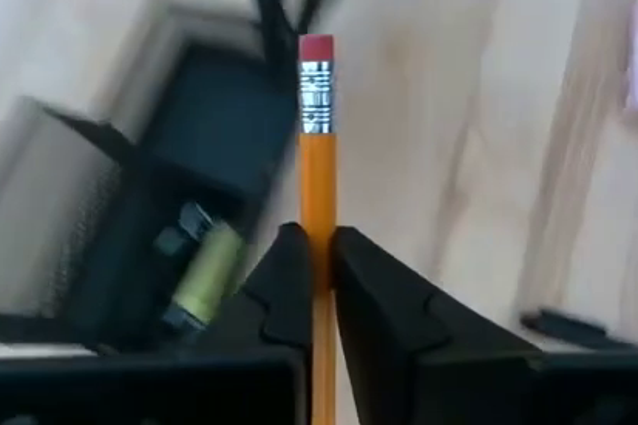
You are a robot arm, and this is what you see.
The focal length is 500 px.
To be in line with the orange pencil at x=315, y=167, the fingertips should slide 2 millimeters left.
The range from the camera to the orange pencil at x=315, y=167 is 98 millimeters.
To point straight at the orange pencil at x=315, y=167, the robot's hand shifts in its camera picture up.
